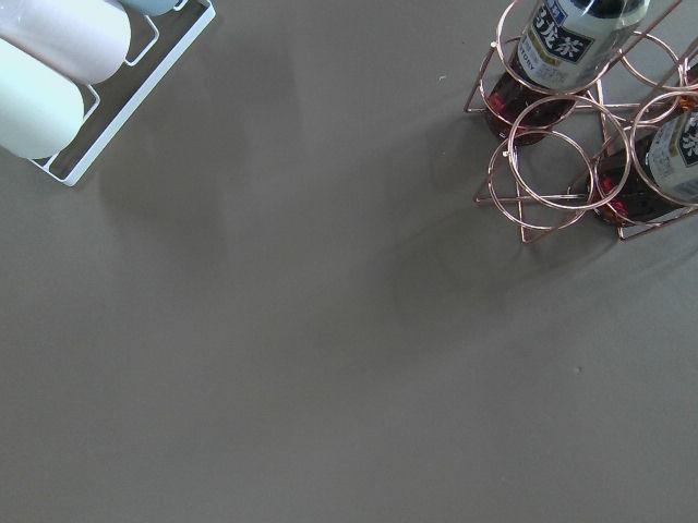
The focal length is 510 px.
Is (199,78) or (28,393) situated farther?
(199,78)

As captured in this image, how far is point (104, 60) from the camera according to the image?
1.314 feet

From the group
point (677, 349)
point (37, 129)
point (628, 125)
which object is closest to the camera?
point (37, 129)

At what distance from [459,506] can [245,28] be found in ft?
1.592

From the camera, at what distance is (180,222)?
0.470m

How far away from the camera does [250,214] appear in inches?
18.52

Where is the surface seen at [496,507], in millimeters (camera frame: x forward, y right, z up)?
(419, 122, -201)

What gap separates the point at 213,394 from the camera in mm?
440

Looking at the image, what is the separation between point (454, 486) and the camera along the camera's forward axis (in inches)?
16.65

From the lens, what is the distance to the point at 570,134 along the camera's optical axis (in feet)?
1.570

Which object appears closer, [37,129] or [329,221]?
[37,129]

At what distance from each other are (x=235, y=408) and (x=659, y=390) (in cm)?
36.5

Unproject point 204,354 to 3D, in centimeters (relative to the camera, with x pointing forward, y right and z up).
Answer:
(44.7, -12.8, -8.0)

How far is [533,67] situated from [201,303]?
33.1 centimetres

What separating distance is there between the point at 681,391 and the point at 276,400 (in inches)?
13.70

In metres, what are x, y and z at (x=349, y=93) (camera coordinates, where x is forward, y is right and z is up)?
(0.492, 0.000, 0.166)

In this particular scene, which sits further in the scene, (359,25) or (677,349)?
(359,25)

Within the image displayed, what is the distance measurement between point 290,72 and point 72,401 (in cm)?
36.3

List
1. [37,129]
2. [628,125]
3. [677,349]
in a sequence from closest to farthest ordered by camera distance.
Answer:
[37,129], [677,349], [628,125]

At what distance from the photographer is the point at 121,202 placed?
0.475m

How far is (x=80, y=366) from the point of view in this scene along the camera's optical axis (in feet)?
1.465

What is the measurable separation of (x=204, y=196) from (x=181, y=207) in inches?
0.92

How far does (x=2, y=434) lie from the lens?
1.433 feet
